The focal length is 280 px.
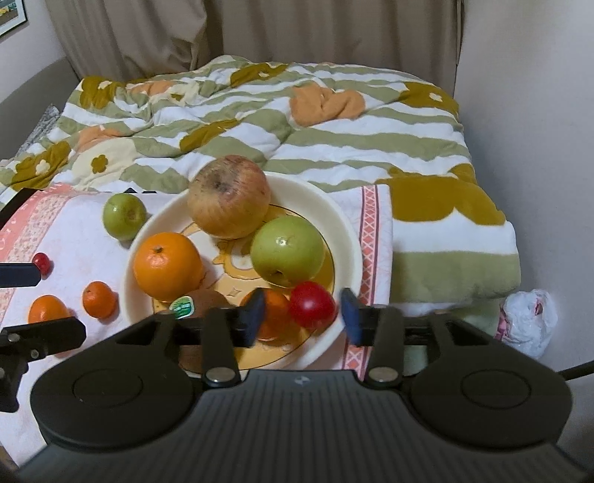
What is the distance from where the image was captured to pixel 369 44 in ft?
3.361

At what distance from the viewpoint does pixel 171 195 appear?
34.1cm

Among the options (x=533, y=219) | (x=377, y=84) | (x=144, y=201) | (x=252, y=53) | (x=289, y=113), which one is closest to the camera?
(x=144, y=201)

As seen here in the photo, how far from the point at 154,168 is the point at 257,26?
895 millimetres

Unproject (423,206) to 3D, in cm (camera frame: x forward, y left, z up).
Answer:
(38.5, -18.2, 3.6)

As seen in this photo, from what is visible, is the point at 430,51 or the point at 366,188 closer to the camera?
the point at 366,188

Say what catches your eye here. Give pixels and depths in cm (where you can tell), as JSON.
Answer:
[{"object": "white plastic bag", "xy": [527, 320], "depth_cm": 40.5}, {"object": "stickered kiwi", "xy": [202, 301]}, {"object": "green apple", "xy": [286, 251], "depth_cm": 18.9}, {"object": "red round fruit", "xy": [311, 305], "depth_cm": 17.5}, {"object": "small mandarin", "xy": [275, 308], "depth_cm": 17.7}, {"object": "large blotched apple", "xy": [228, 197], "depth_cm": 20.5}]

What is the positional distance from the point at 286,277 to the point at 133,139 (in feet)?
2.572

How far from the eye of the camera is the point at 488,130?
711 mm

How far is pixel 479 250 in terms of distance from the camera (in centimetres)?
33.0

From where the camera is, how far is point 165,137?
2.390 ft

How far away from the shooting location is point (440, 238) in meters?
0.353

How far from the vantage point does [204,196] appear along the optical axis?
0.211 metres

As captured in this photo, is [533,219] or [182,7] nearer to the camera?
[533,219]

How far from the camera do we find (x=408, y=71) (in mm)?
1093

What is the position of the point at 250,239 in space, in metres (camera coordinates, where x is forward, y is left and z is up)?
(0.252, 0.047, -0.008)

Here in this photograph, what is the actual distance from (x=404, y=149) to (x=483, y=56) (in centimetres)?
54.3

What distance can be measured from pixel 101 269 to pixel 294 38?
49.48 inches
